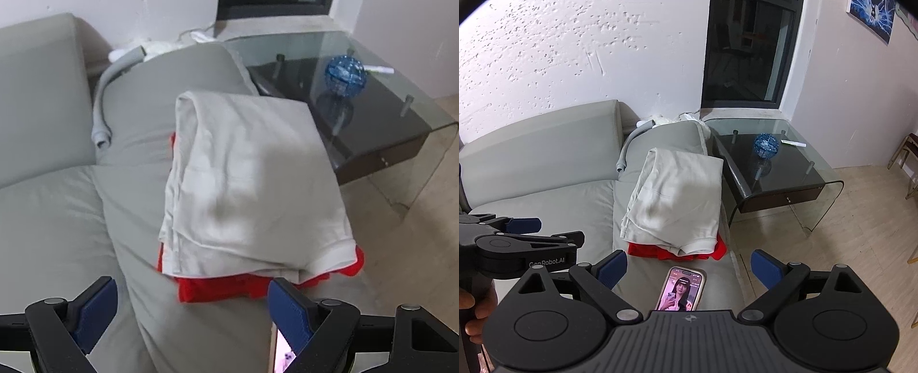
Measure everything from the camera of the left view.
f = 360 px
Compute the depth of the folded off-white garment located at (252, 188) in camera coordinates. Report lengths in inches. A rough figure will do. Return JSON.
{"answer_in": 18}
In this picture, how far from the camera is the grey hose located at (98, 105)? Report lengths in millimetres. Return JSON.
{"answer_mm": 638}
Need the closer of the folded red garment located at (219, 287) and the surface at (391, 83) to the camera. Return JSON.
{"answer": "folded red garment located at (219, 287)"}
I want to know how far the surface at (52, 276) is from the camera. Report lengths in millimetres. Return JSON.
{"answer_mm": 462}
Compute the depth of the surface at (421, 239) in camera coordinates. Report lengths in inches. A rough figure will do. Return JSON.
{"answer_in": 42}
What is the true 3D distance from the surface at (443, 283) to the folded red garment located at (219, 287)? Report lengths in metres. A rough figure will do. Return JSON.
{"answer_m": 0.90}
